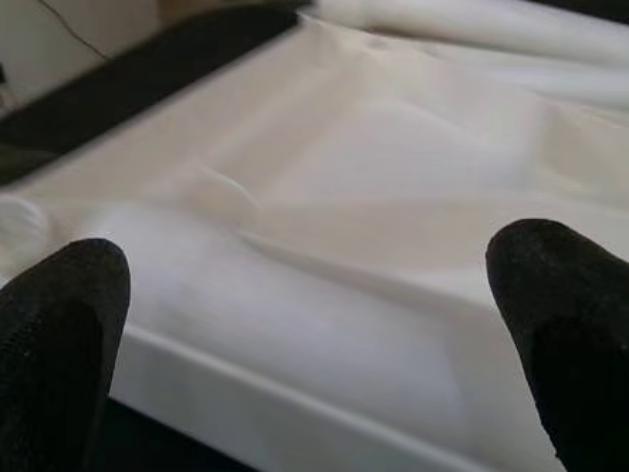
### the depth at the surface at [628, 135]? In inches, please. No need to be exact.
12 in

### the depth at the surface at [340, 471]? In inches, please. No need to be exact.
6 in

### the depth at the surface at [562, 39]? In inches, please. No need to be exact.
15 in

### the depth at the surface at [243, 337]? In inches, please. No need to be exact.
6 in

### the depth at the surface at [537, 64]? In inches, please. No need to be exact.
14 in

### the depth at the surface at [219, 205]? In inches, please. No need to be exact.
10 in

